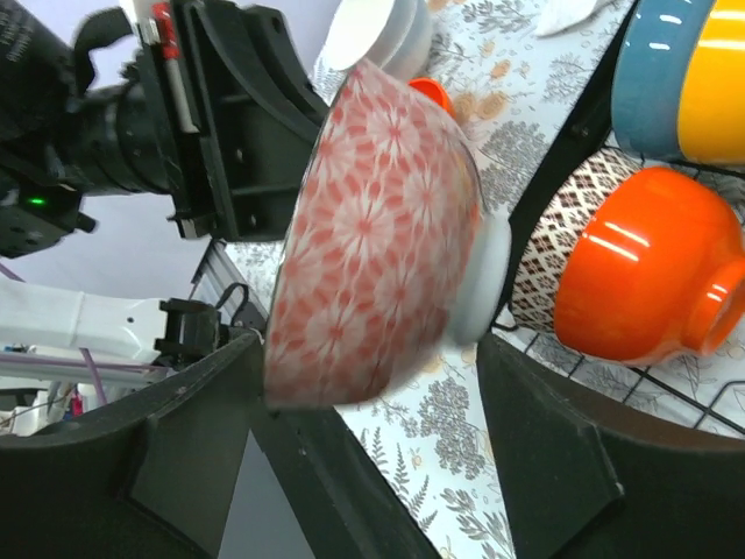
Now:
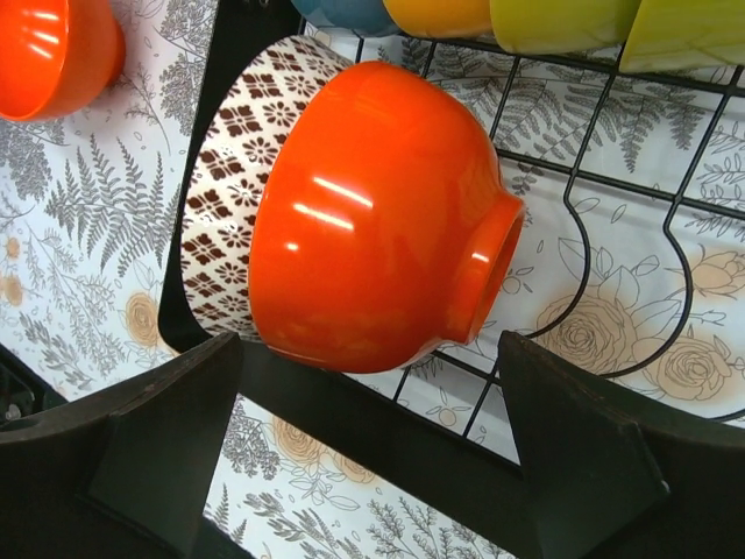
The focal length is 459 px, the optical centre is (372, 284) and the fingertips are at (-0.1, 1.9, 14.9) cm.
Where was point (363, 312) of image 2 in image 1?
[629, 308]
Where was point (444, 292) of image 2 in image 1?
[687, 310]
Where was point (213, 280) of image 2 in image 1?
[533, 284]
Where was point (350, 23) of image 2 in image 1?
[644, 148]
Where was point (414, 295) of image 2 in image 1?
[667, 302]
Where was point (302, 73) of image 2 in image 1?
[608, 175]
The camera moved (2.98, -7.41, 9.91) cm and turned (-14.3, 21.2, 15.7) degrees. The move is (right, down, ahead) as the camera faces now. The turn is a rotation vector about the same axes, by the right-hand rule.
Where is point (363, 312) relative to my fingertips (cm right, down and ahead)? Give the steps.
In image 1: (629, 308)
Lens distortion: small
With the camera's turn undone = (629, 308) rotated by (14.3, -21.2, -15.7) degrees = (425, 154)
Disparity in y = 154 − 312 = -158 px
Pixels from centre = 154 − 284 = -130 px
Depth = (focal length × move down − pixels from centre × move ahead) / disparity = (459 × (-7.41) − (-130) × 9.91) / (-158) = (-3401.19 − (-1288.3)) / (-158) = -2112.89 / (-158) = 13.4 cm
Right of the camera = (x − centre x) × depth / focal length = (363 − 372) × 13.4 / 459 = -0.3 cm
Down from the camera = (y − centre y) × depth / focal length = (312 − 284) × 13.4 / 459 = 0.8 cm
Offset = (right, down, depth) − fingertips = (-0.3, 0.8, 13.4) − (-0.1, 1.9, 14.9) = (-0.2, -1.1, -1.5) cm
Between the fingers? no
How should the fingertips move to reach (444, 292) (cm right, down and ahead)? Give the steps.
In image 1: (687, 310)
Lens distortion: small
With the camera's turn undone = (687, 310) rotated by (14.3, -21.2, -15.7) degrees = (469, 144)
Disparity in y = 144 − 292 = -148 px
Pixels from centre = 144 − 284 = -140 px
Depth = (focal length × move down − pixels from centre × move ahead) / disparity = (459 × (-7.41) − (-140) × 9.91) / (-148) = (-3401.19 − (-1387.4)) / (-148) = -2013.79 / (-148) = 13.6 cm
Right of the camera = (x − centre x) × depth / focal length = (444 − 372) × 13.6 / 459 = 2.1 cm
Down from the camera = (y − centre y) × depth / focal length = (292 − 284) × 13.6 / 459 = 0.2 cm
Offset = (right, down, depth) − fingertips = (2.1, 0.2, 13.6) − (-0.1, 1.9, 14.9) = (2.2, -1.7, -1.3) cm
Between the fingers? no
